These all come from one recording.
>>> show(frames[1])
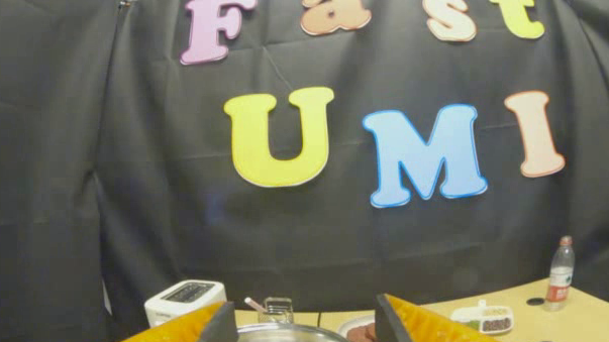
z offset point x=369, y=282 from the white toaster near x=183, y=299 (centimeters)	26.0
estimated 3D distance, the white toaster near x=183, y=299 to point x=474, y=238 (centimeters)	84.5
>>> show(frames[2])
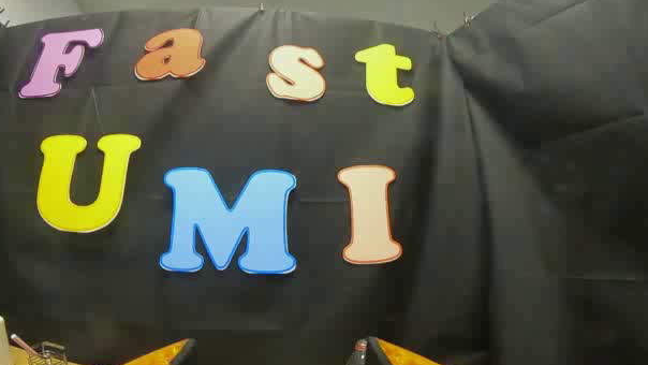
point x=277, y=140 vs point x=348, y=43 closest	point x=277, y=140
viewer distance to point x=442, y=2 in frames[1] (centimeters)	96.6
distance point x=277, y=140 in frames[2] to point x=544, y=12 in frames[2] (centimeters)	95.0
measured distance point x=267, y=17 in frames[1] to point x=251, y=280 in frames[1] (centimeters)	104.1
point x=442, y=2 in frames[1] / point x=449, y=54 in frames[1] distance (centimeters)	26.6
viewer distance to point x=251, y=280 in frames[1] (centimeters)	97.6
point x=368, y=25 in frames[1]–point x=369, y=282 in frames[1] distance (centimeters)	96.8
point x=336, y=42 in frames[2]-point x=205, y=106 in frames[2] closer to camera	point x=205, y=106 in frames[2]
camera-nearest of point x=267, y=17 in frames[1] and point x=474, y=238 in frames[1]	point x=474, y=238 in frames[1]
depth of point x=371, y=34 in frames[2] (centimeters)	123.1
